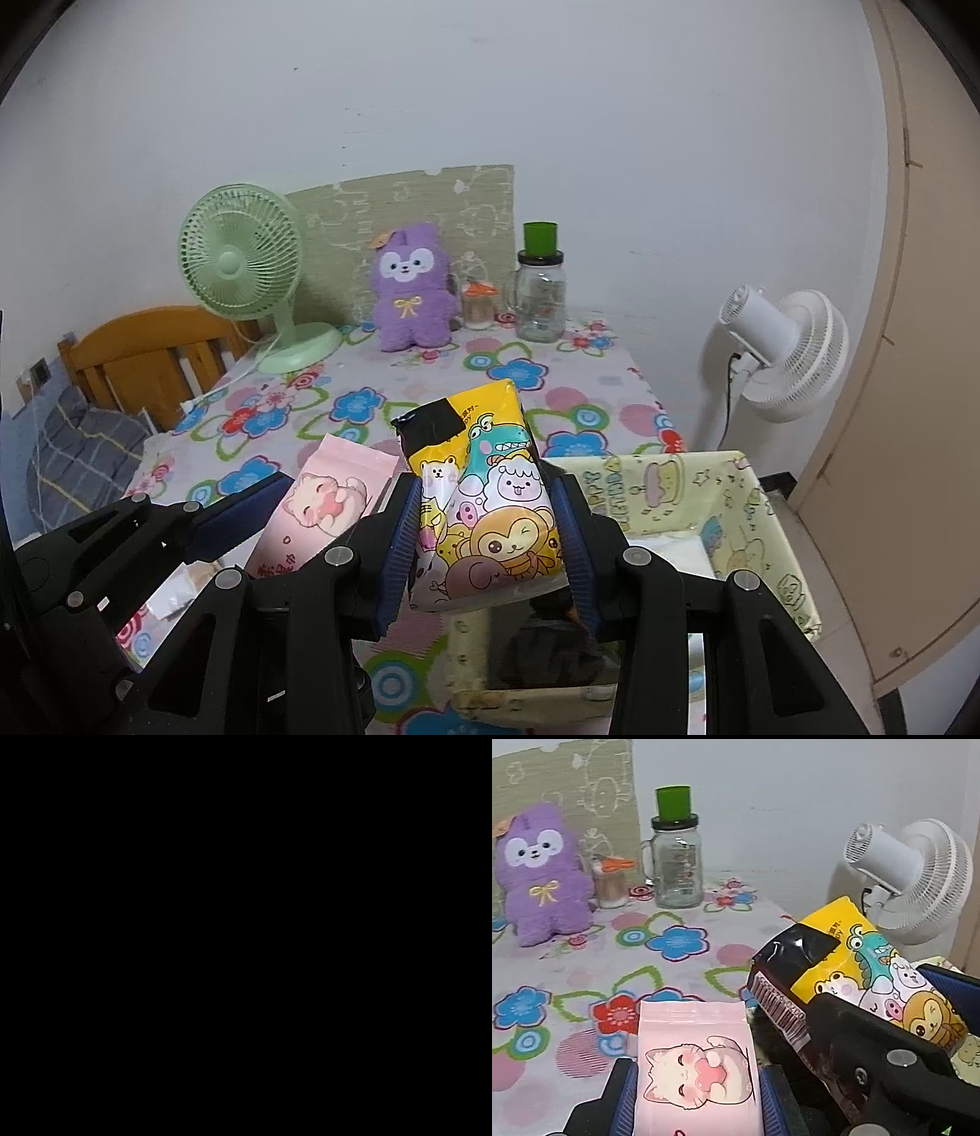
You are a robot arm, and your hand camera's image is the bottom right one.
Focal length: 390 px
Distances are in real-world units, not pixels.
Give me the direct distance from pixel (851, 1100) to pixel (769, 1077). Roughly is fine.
approx 27 mm
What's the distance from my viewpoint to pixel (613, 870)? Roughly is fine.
Around 559 mm.
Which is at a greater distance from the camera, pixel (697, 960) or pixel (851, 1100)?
It would be pixel (697, 960).
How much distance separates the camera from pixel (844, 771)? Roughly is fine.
I'd say 793 mm.
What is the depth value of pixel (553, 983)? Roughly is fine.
432 mm.
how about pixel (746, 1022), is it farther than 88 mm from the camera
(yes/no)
yes
